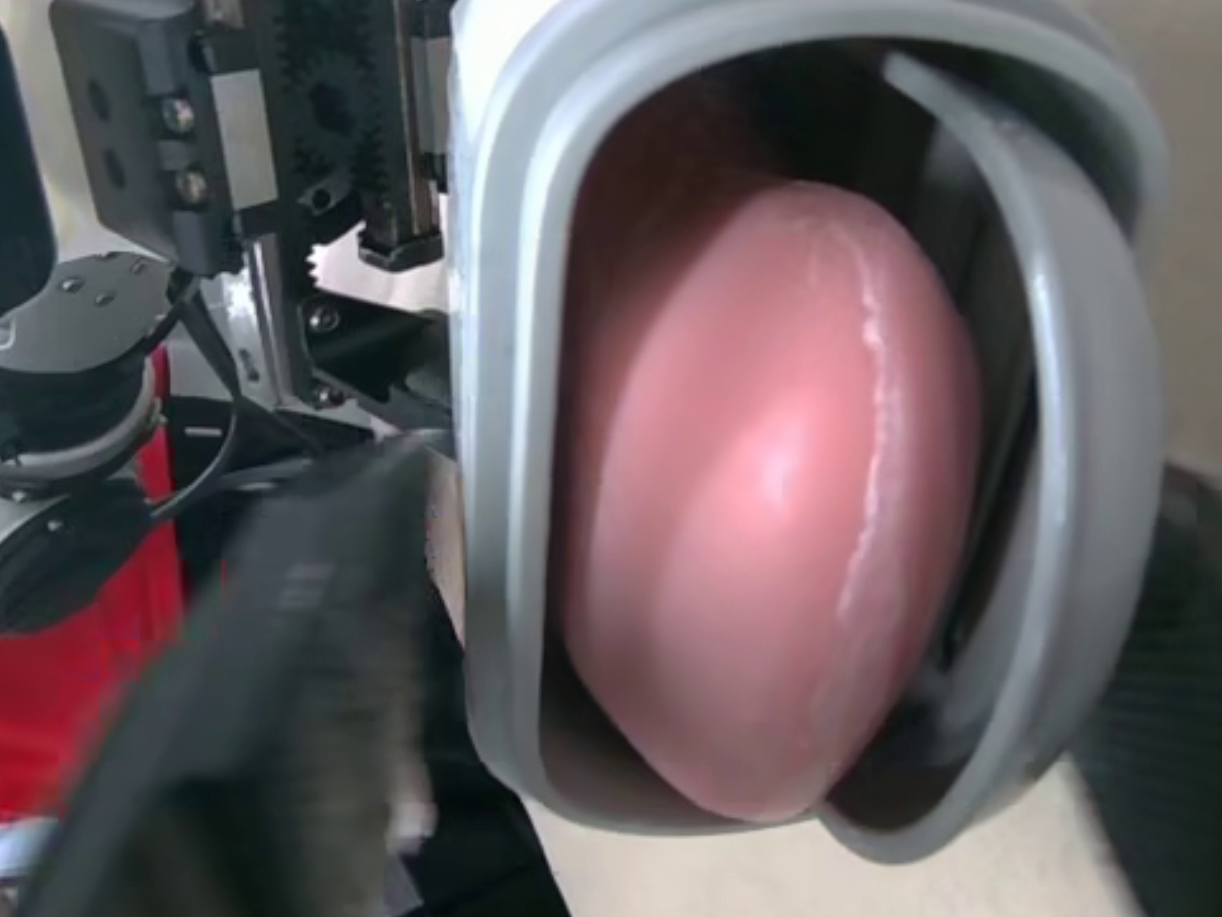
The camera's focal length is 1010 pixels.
At full length, the soap seen at (765, 483) measures close to 4.4 cm.
To fit around the soap seen at (765, 483), the fingers should spread 2.6 cm.
